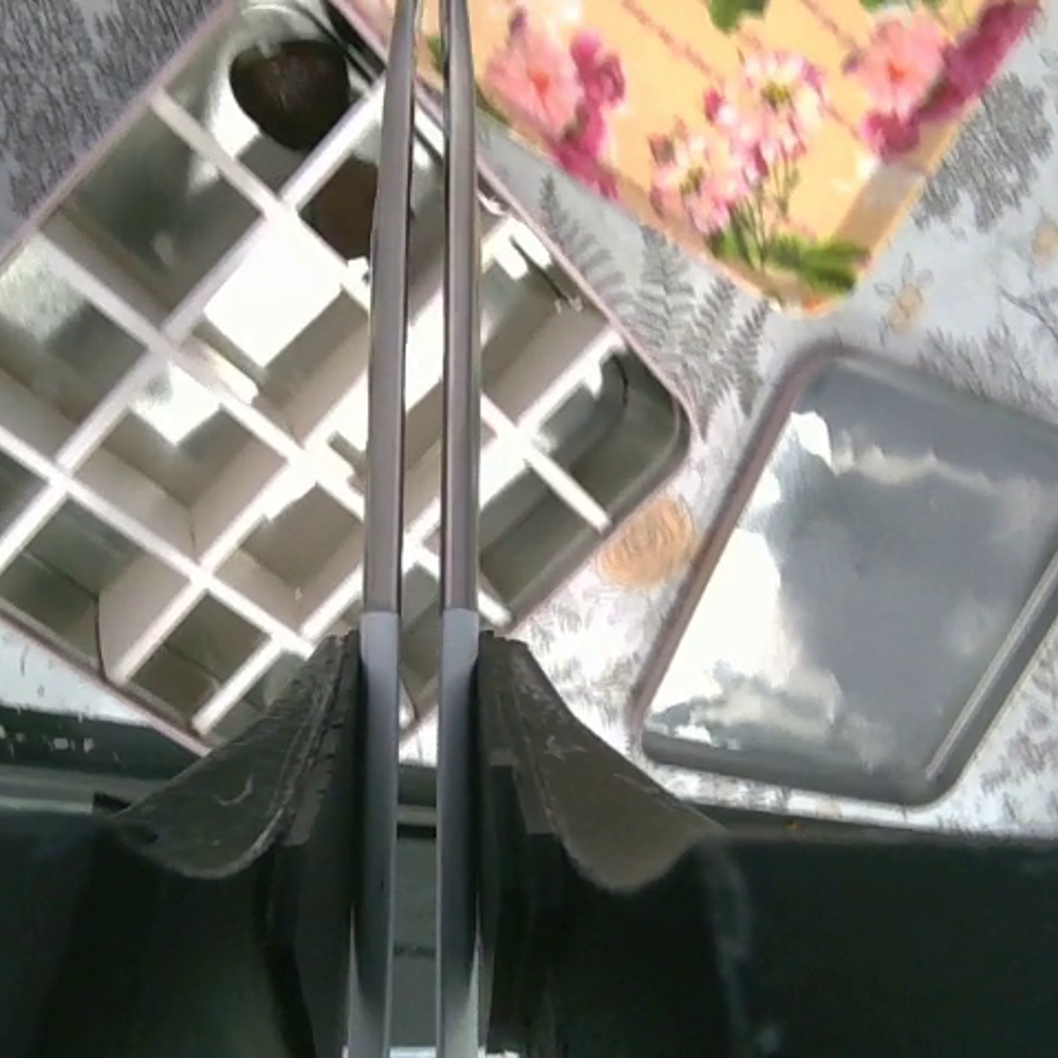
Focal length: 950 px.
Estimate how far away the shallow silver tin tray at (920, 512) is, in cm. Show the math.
Real size ≈ 19.0 cm
Opposite edges: (789, 786), (973, 400)
Size in the image = sqrt((973 - 789)^2 + (786 - 400)^2) = 428 px
Distance = focal length * real size / size in the image = 950 * 19.0 / 428 = 42.2 cm
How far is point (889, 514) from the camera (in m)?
0.395
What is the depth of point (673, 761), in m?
0.420
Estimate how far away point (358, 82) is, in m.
0.265
